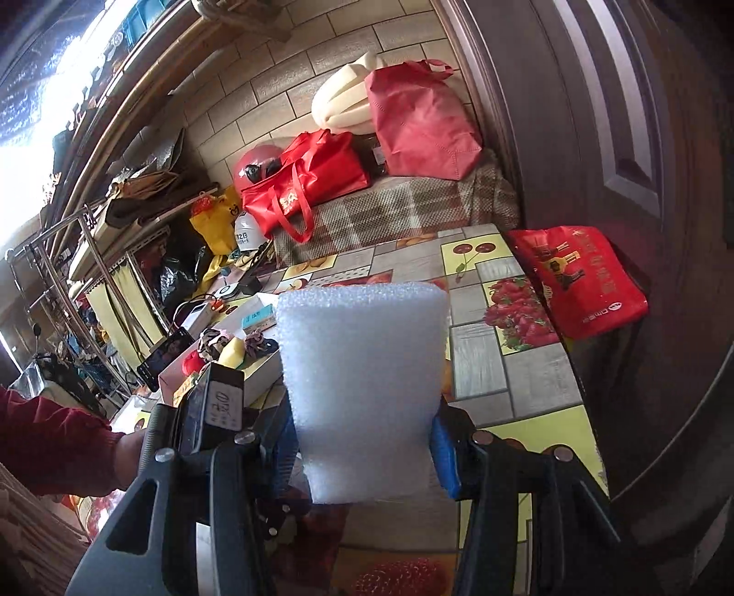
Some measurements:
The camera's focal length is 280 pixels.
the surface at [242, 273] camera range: 103.2cm
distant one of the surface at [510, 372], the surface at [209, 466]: The surface at [510, 372]
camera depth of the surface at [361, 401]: 8.2cm
